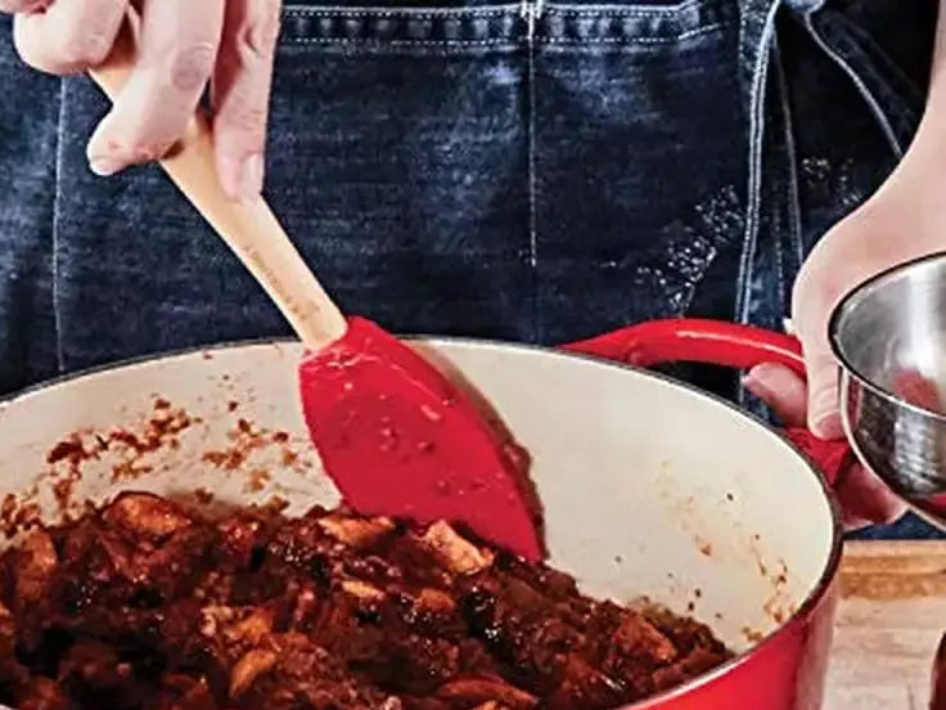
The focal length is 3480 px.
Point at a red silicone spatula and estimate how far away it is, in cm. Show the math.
Position in the image: (363, 378)
Edges: (104, 66), (525, 556)
Span in the image = sqrt((525 - 104)^2 + (556 - 66)^2) = 646 px
True span ≈ 20.0 cm
Depth = focal length * true span / span in the image = 3480 * 20.0 / 646 = 107.7 cm
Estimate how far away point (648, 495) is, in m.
1.086
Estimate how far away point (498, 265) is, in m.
1.249
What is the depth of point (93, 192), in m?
1.240
